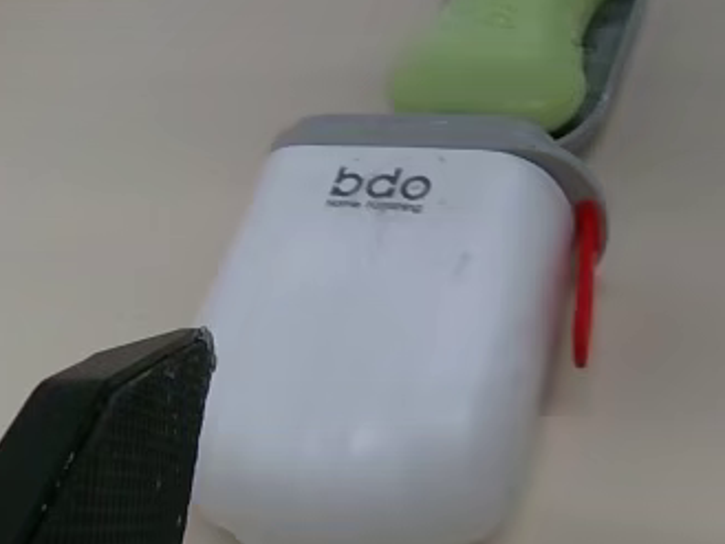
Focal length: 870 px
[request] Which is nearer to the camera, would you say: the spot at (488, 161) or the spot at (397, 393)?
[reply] spot at (397, 393)
